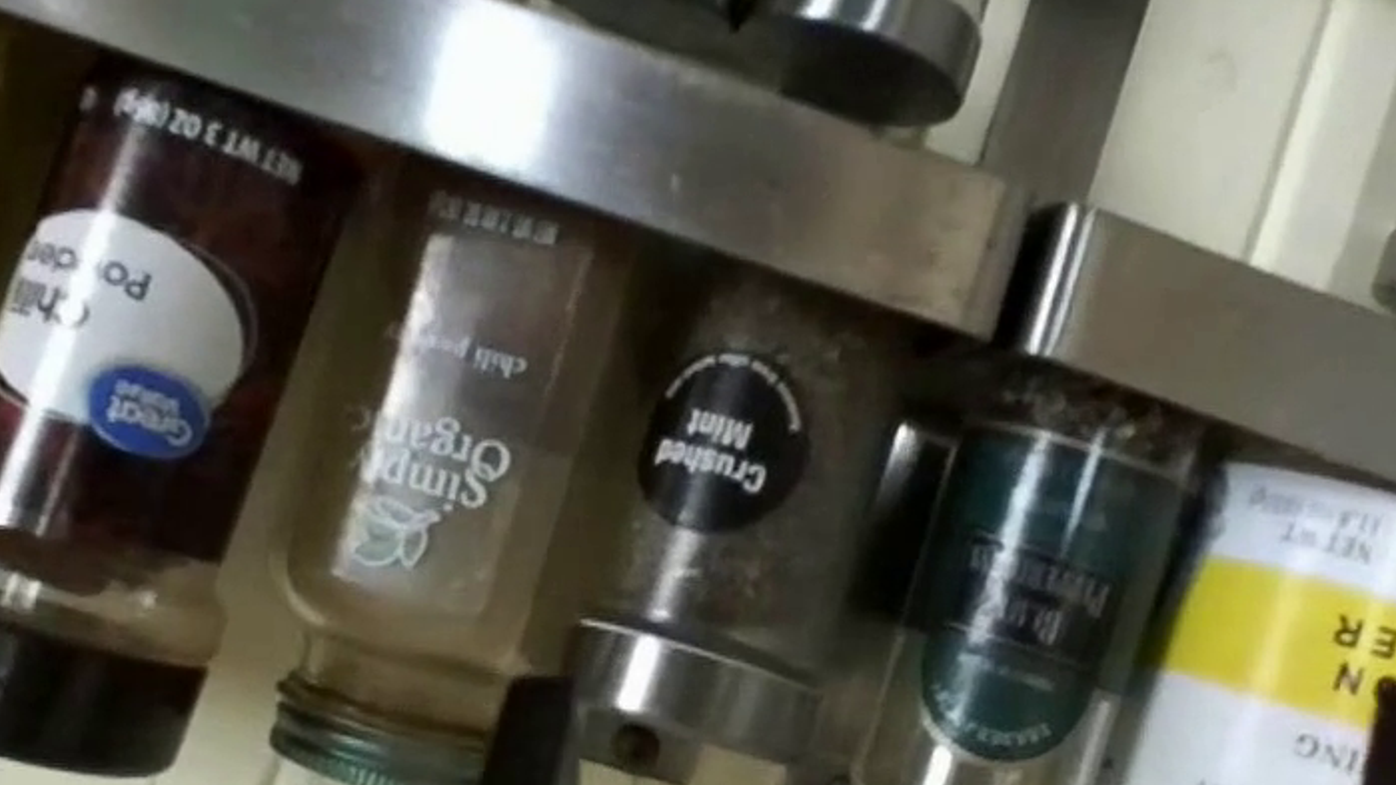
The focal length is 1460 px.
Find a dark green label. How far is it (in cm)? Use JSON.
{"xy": [1051, 526], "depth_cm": 25.5}
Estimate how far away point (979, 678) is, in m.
0.255
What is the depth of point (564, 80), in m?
0.210
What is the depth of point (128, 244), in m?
0.209
